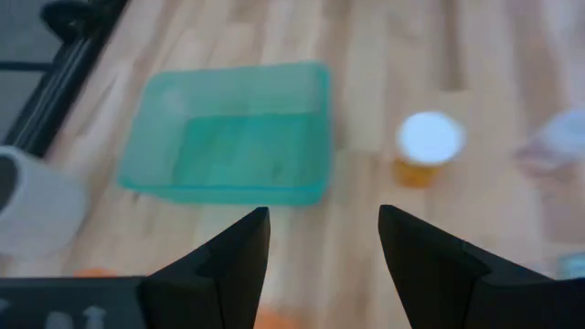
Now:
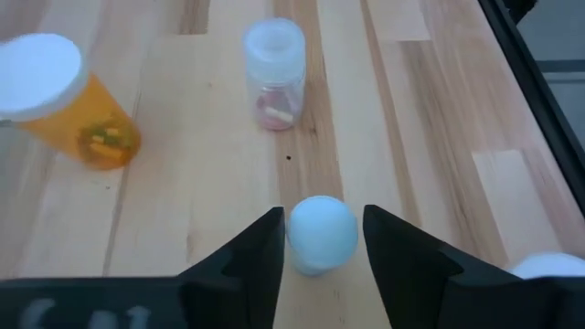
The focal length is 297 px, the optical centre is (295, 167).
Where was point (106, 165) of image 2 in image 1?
[418, 185]
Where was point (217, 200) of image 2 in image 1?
[497, 219]
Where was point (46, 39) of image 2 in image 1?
[432, 115]
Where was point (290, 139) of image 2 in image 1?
[548, 183]
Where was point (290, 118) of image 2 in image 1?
[550, 165]
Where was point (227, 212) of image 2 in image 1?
[506, 229]
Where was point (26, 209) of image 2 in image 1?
[368, 206]
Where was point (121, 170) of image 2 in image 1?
[424, 189]
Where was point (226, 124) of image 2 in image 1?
[495, 165]
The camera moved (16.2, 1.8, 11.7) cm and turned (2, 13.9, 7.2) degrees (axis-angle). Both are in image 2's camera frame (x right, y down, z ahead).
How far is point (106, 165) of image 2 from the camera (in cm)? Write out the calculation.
Same point in image 1: (418, 185)
Lens distortion: small
With the camera's turn undone = (418, 185) rotated by (-2, -13.9, -7.2) degrees = (342, 184)
Shift in x = 342 - 106 = 236 px
Pixels from centre = 342 - 295 = 47 px
Depth = (focal length * move right - pixels from centre * move ahead) / shift = (297 * 16.2 - 47 * 11.7) / 236 = (4811.4 - 549.9) / 236 = 4261.5 / 236 = 18.1 cm
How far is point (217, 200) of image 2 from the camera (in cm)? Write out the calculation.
Same point in image 1: (497, 219)
Lens distortion: small
With the camera's turn undone = (497, 219) rotated by (-2, -13.9, -7.2) degrees = (411, 204)
Shift in x = 411 - 217 = 194 px
Pixels from centre = 411 - 295 = 116 px
Depth = (focal length * move right - pixels from centre * move ahead) / shift = (297 * 16.2 - 116 * 11.7) / 194 = (4811.4 - 1357.2) / 194 = 3454.2 / 194 = 17.8 cm
